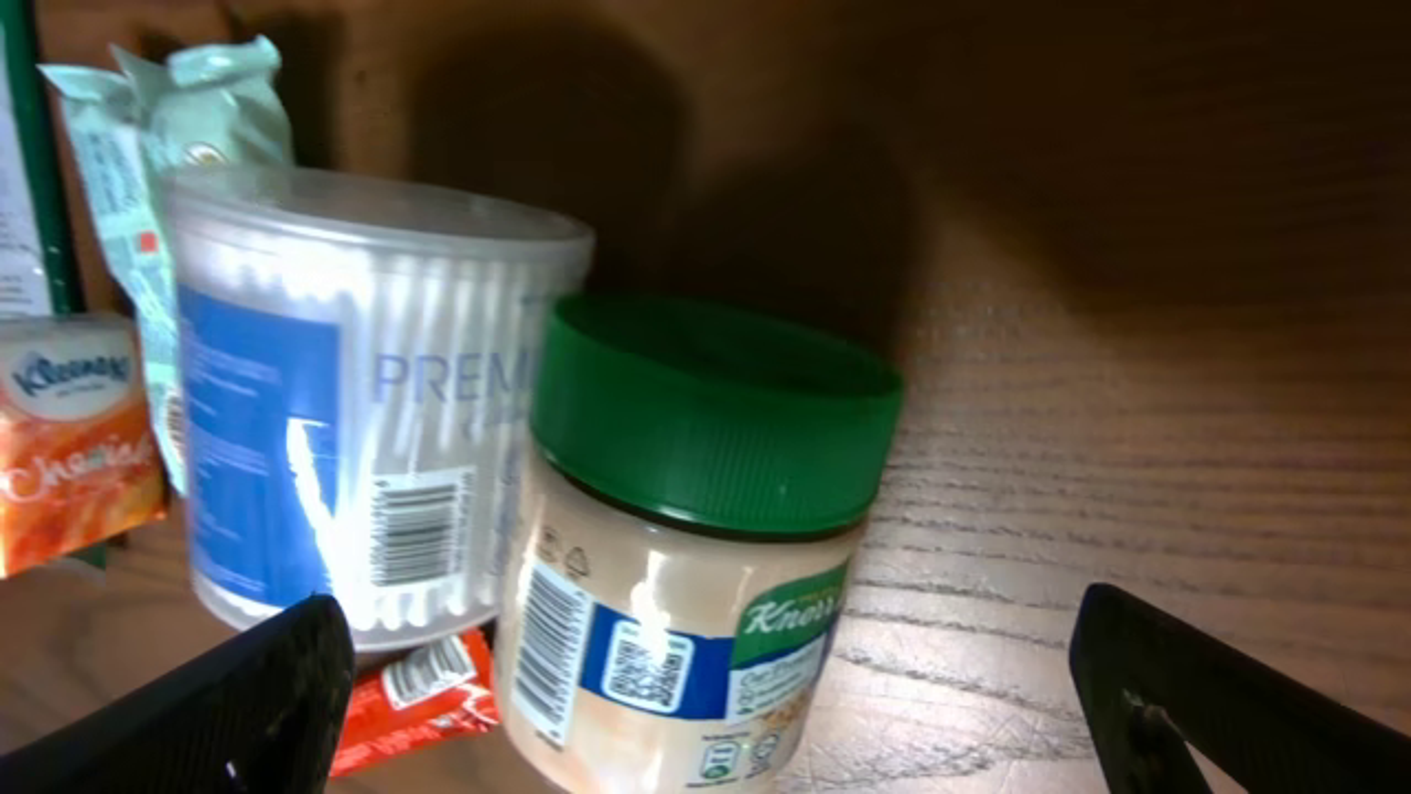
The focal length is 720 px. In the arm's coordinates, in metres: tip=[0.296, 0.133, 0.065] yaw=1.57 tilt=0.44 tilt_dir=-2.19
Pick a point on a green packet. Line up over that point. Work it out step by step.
Green packet: at (159, 117)
Where the gripper would land: (736, 603)
Offset right in the picture ≈ -0.161 m
Offset up in the picture ≈ 0.087 m
Picture right, in the arm's axes = (cos(yaw), sin(yaw)) = (cos(1.57), sin(1.57)) = (0.001, 1.000)
Picture up, in the arm's axes = (-sin(yaw), cos(yaw)) = (-1.000, 0.001)
Move = offset right · picture right + offset up · picture up = -0.161 · (0.001, 1.000) + 0.087 · (-1.000, 0.001) = (-0.087, -0.161) m
New position = tip + move = (0.296, 0.133) + (-0.087, -0.161) = (0.209, -0.028) m
Length of the move = √((-0.087)² + (-0.161)²) = 0.183 m
Already lined up (within 0.02 m)? 0.183 ≥ 0.02, so no
